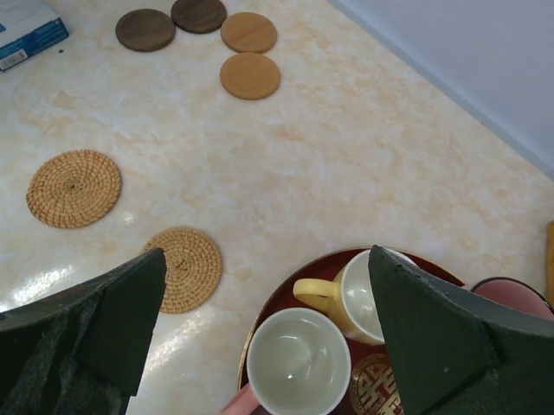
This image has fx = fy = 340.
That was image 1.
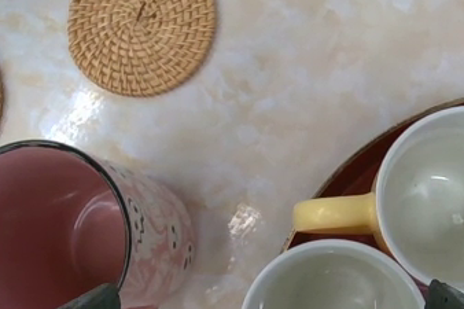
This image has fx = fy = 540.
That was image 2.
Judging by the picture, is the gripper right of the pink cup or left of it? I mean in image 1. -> left
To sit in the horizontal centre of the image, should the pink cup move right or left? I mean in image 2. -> right
